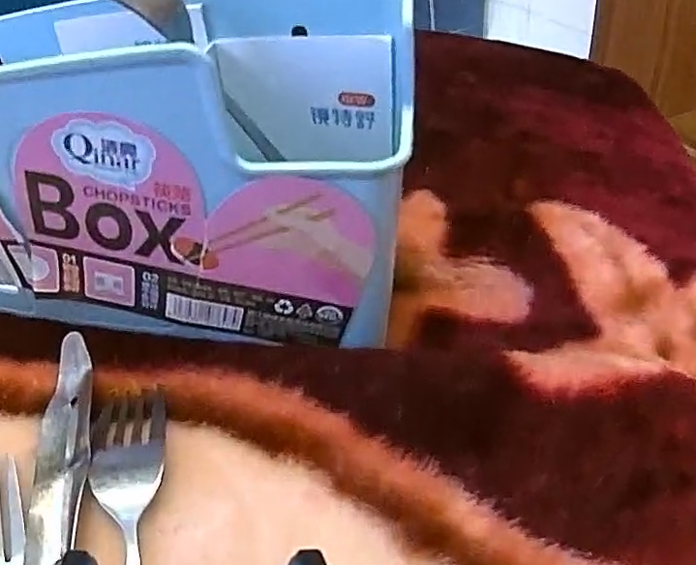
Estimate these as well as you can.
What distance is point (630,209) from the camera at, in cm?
~27.2 cm.
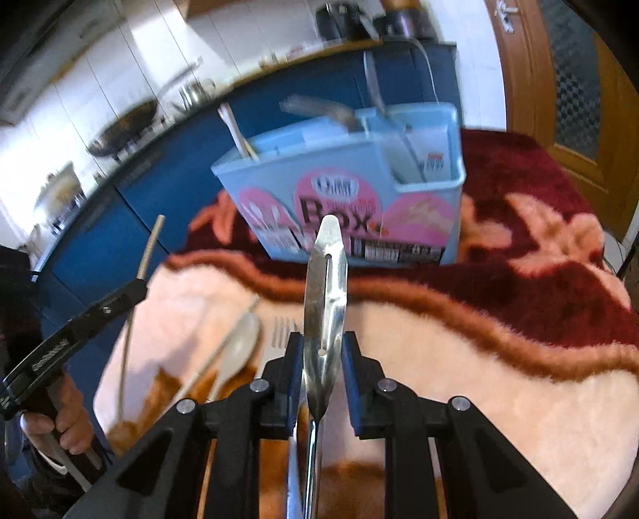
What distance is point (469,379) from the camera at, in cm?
~11.4 cm.
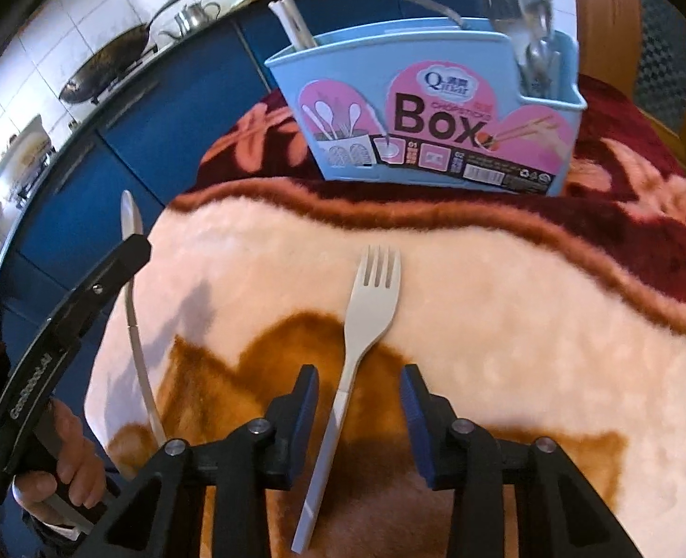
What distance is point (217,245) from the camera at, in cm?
~21.7 cm.
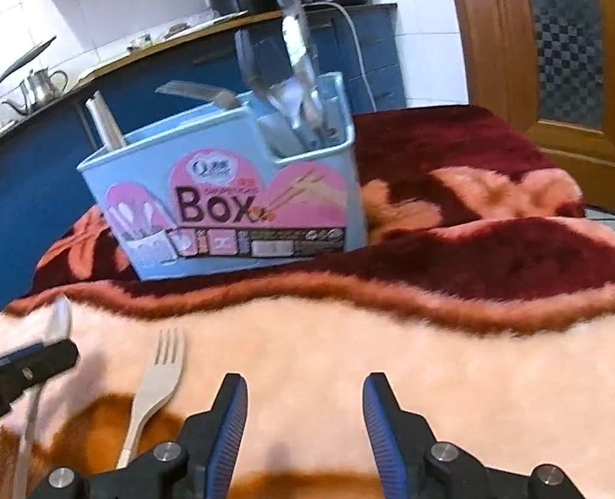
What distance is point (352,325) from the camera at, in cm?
~18.4 cm.
